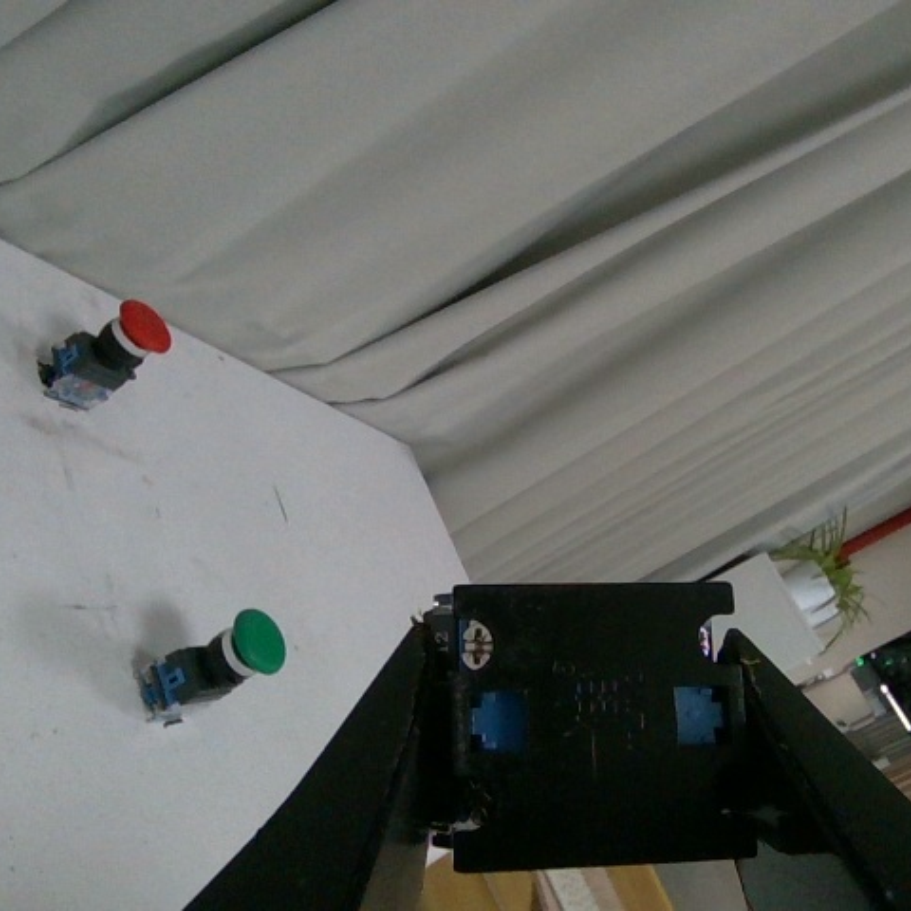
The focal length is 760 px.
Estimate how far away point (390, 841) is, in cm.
6.5
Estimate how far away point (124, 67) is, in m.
0.416
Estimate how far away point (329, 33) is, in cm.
44.0
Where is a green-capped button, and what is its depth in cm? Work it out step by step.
Position in the image: (257, 634)
Edge pixels: (259, 610), (259, 670)
Apparent span = 670 - 610 = 60 px
Actual span ≈ 3.5 cm
Depth = focal length * actual span / apparent span = 760 * 3.5 / 60 = 44.3 cm
